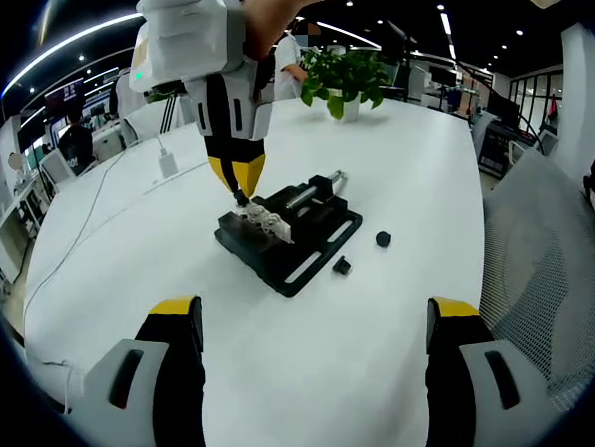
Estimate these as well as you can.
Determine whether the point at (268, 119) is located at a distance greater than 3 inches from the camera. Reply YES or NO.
YES
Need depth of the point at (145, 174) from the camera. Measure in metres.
0.447 metres
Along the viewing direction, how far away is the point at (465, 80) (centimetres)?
293.2 centimetres
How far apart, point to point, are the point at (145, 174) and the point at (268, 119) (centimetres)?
48.3 centimetres
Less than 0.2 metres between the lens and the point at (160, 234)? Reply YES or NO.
NO
